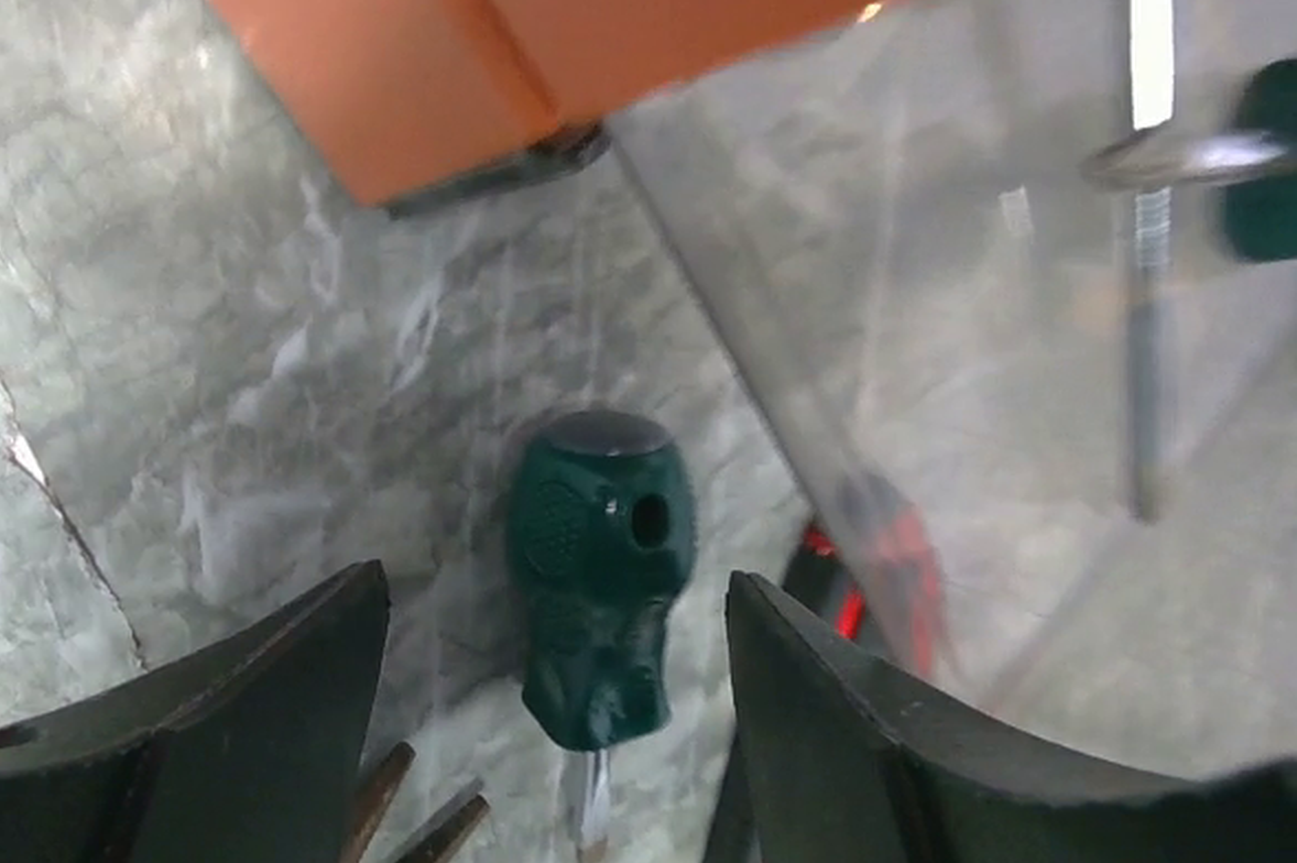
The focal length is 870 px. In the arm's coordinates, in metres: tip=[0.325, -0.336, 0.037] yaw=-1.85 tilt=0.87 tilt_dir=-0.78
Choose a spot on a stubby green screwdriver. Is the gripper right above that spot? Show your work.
Stubby green screwdriver: pixel (597, 580)
Spot straight below the gripper: (555, 587)
Offset right in the picture ≈ 0.002 m
Offset up in the picture ≈ 0.003 m
Picture right, in the arm's axes = (cos(yaw), sin(yaw)) = (cos(-1.85), sin(-1.85)) = (-0.276, -0.961)
Picture up, in the arm's axes = (-sin(yaw), cos(yaw)) = (0.961, -0.276)
Move = offset right × picture right + offset up × picture up = 0.002 × (-0.276, -0.961) + 0.003 × (0.961, -0.276) = (0.002, -0.003) m
New position = tip + move = (0.325, -0.336) + (0.002, -0.003) = (0.327, -0.339) m
Distance to move = √(0.002² + (-0.003)²) = 0.004 m
Lined up (within 0.02 m)? 0.004 < 0.02, so yes
